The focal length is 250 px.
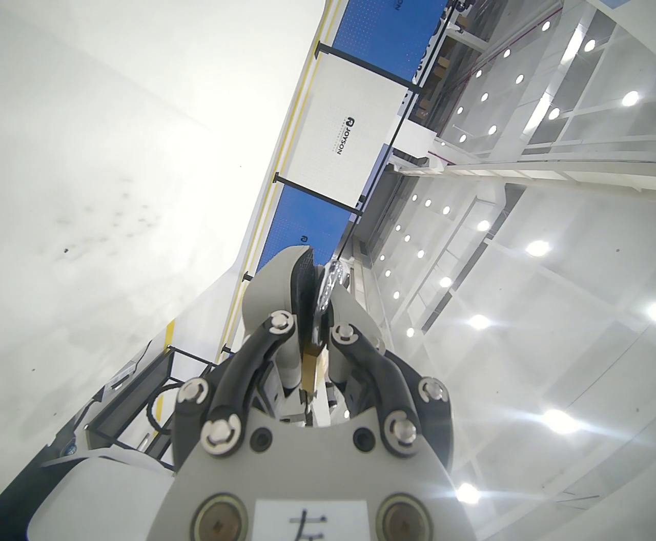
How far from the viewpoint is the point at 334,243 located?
3151 millimetres

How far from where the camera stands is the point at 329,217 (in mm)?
3030

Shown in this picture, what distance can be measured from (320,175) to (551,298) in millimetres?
3939

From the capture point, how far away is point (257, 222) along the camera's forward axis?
10.484 feet

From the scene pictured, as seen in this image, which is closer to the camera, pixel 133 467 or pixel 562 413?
pixel 133 467

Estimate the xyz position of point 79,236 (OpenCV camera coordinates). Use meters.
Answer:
(-0.182, -0.026, 0.176)

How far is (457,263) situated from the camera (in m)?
5.34

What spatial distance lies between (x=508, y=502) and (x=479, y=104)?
7.67 meters

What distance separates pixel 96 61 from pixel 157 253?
0.663 feet

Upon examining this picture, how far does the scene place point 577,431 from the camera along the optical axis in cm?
284.1

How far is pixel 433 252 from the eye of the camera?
608.2 cm

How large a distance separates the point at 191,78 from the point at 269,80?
0.19 m

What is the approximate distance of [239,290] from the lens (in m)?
3.80

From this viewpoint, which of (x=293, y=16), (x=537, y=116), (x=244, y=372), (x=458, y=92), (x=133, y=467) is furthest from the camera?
(x=458, y=92)

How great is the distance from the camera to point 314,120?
2.62m

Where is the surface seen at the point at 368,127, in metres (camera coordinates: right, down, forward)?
(0.521, -1.511, 2.552)

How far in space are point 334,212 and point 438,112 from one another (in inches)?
227.10

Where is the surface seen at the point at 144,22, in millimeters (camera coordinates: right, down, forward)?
(-114, -162, 142)

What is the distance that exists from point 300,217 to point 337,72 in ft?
5.14

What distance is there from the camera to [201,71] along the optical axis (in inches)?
8.55

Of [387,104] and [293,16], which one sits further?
[387,104]

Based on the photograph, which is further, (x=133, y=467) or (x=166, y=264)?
(x=133, y=467)

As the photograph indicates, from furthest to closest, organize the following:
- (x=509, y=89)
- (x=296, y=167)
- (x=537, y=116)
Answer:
1. (x=509, y=89)
2. (x=537, y=116)
3. (x=296, y=167)
